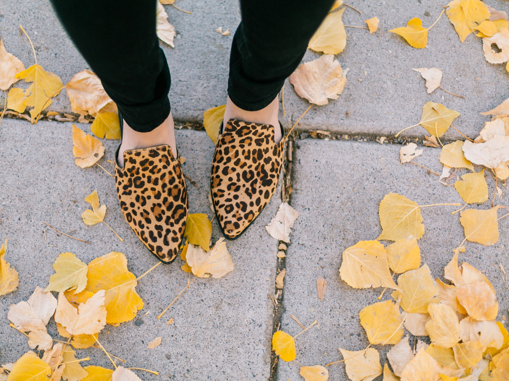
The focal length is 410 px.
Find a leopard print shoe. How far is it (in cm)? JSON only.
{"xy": [243, 174], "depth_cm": 50.7}
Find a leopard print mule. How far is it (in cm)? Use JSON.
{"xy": [154, 198], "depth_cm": 49.5}
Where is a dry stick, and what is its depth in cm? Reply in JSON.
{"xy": [64, 233], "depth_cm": 53.6}
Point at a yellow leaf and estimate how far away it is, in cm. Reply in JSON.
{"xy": [115, 286], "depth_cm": 50.9}
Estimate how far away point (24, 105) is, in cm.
57.0
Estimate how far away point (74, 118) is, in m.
0.578
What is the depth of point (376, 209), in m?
0.555
